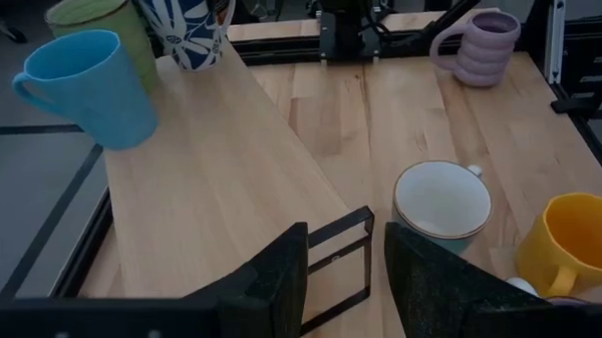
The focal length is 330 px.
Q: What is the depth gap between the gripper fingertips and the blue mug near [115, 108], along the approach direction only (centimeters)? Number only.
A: 23
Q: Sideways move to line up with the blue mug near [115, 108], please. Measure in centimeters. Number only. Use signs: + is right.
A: -22
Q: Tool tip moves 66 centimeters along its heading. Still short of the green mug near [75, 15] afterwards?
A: Nope.
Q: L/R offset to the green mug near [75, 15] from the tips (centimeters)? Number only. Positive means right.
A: -28
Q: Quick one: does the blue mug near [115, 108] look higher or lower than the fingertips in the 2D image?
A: Higher.
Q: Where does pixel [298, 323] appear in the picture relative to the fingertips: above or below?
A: Below.
